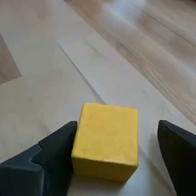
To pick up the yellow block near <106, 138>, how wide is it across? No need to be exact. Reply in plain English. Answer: 30 mm wide.
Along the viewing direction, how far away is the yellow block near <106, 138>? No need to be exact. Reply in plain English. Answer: Somewhere near 85 mm.
